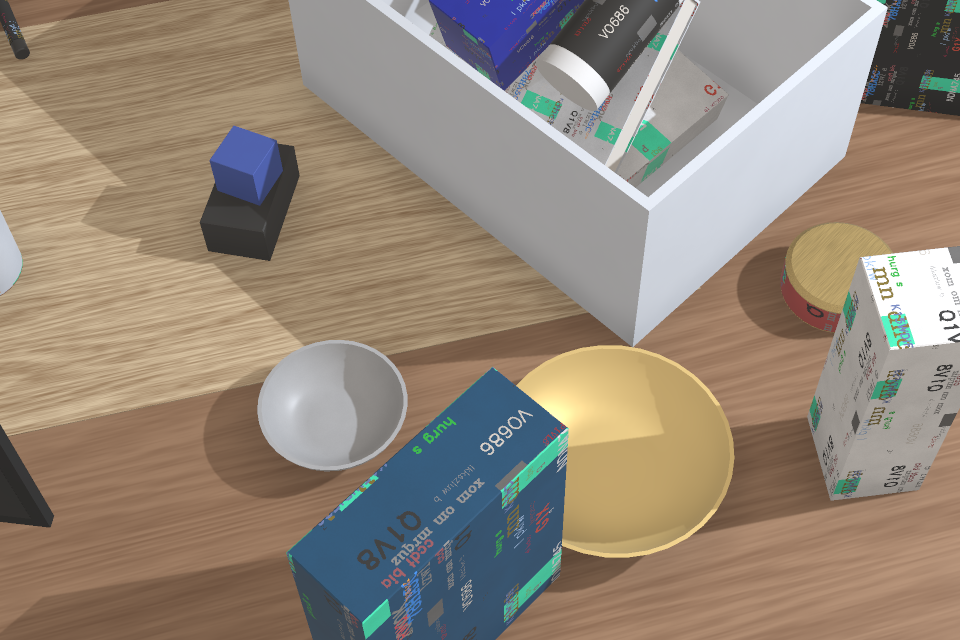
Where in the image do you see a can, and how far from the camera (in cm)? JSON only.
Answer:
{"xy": [825, 270], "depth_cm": 113.1}

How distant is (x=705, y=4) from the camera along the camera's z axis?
4.041 ft

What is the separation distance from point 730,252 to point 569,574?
295 mm

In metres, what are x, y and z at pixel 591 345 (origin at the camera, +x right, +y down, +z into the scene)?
(0.085, 0.019, 1.140)

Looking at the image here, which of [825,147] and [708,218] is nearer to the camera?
[708,218]

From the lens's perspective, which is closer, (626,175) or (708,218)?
(708,218)

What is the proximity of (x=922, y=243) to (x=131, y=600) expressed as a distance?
0.660 meters

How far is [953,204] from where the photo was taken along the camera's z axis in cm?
120.6

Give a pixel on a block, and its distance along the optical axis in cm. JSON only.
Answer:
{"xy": [246, 165], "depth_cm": 114.1}

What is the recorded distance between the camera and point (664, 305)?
1.132 meters

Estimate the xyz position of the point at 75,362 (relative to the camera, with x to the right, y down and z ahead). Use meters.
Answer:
(-0.307, 0.032, 1.140)

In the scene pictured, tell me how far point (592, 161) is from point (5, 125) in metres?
0.544

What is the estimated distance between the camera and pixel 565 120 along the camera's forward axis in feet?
3.817

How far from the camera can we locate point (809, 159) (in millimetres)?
1172

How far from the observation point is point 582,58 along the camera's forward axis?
1.072 m

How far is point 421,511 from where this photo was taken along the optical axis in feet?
2.739

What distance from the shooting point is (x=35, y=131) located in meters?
1.266

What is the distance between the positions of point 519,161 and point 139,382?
33.0 centimetres

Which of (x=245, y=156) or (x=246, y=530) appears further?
(x=245, y=156)
